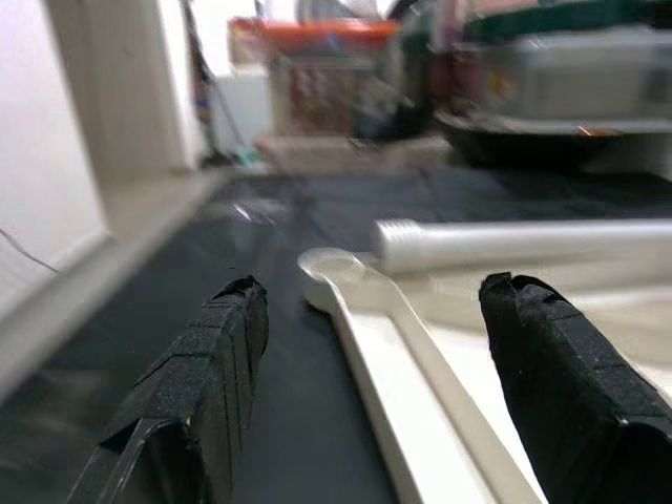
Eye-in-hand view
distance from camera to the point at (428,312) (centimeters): 36.5
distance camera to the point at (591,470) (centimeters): 6.4
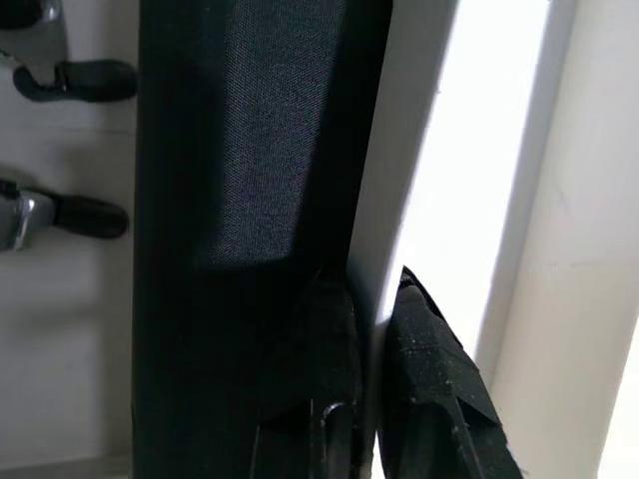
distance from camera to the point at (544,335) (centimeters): 14.8
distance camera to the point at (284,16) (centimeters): 9.7
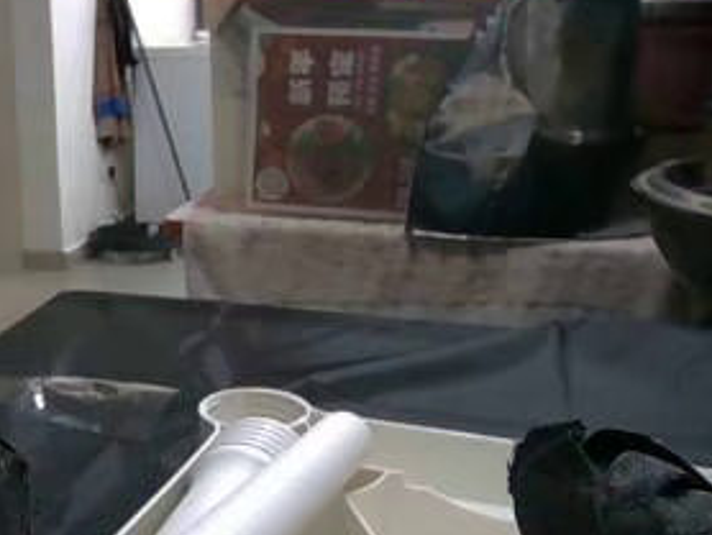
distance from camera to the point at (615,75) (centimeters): 106.0
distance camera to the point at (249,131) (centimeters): 108.8
